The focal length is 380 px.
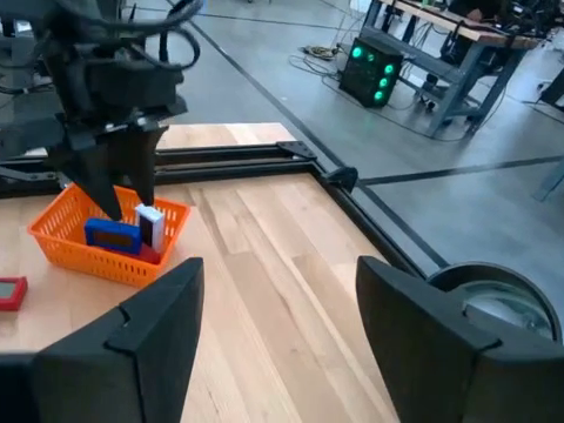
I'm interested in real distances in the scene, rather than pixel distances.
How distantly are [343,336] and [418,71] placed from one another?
3870 mm

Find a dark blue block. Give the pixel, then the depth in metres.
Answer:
(113, 235), 0.418 metres

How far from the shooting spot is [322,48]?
14.640 feet

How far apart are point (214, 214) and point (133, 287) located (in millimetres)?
174

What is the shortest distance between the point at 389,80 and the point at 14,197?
133.47 inches

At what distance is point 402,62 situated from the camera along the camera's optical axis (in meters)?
3.360

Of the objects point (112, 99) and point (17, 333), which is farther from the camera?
point (17, 333)

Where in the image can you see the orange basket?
(67, 230)

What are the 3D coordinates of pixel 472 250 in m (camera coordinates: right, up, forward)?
(1.035, -0.214, 2.177)

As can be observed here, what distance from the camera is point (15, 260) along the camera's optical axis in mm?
410

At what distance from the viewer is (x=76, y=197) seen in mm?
459

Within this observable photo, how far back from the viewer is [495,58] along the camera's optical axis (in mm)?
3126

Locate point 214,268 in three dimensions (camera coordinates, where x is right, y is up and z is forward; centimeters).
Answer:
(-8.7, -7.2, 48.0)

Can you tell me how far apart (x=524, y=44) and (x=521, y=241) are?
1.691 m

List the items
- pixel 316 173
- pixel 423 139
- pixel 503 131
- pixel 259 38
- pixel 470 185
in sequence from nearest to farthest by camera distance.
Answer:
pixel 316 173 → pixel 470 185 → pixel 423 139 → pixel 503 131 → pixel 259 38

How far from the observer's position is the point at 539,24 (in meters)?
3.118

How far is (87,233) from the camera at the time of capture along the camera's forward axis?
41.7 centimetres

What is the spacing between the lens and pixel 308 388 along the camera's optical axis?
1.278 feet

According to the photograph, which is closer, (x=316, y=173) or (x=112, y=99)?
(x=112, y=99)
